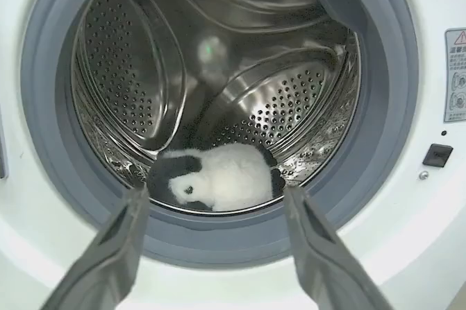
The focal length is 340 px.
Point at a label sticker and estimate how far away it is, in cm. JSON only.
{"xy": [460, 36], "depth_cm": 26.5}
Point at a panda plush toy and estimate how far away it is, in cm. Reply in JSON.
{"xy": [222, 178], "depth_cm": 51.4}
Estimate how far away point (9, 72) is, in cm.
27.1
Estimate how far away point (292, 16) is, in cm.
58.0
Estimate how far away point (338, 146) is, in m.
0.368
